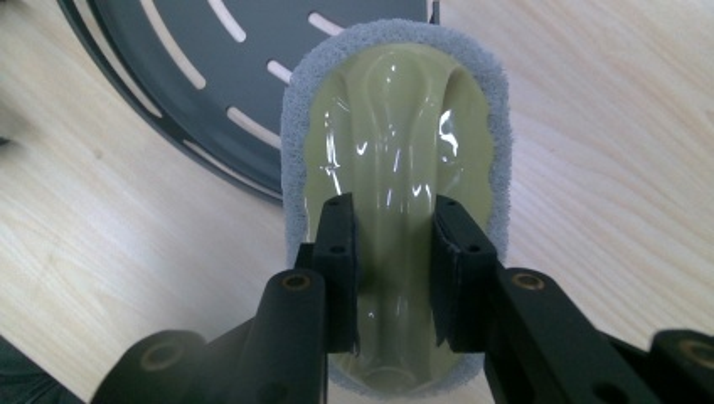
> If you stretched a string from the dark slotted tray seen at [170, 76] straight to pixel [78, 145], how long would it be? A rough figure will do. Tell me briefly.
roughly 3 inches
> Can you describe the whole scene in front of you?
My dark gripper jaws are closed around the glossy olive-green handle of a scrubbing sponge with a grey-blue foam edge. Behind it, at the upper left, is part of a dark grey, rounded piece with slots cut through it. Both are seen from above against a light wood-grain surface.
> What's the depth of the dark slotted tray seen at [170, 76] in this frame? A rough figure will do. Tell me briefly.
It's roughly 9 inches from the lens.
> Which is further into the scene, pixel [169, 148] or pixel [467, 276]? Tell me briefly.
The more distant is pixel [169, 148].
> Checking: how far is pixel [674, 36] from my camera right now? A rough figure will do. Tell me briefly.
Looks like 9 inches.
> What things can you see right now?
I can see a green-handled sponge scrubber, a dark grey slotted tray-like piece, a light wood-grain surface and my own black gripper jaws.
